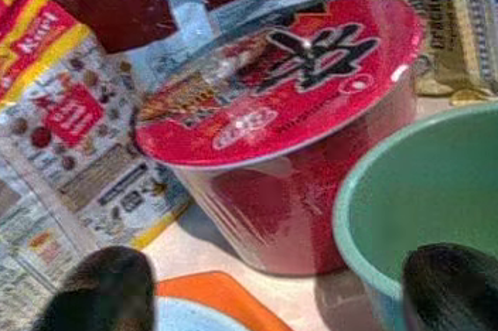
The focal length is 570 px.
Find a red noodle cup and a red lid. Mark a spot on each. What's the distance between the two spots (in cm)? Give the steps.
Red noodle cup: at (262, 122), depth ≈ 22.5 cm
Red lid: at (300, 71), depth ≈ 24.4 cm
Difference across the image ≈ 3.0 cm
Depth difference = 24.4 − 22.5 = 1.9 cm
Total distance = √(difference across the image² + depth difference²) = √(3.0² + 1.9²) = 3.6 cm
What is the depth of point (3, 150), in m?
0.272
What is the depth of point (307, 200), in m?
0.233
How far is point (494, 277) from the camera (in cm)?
8.0
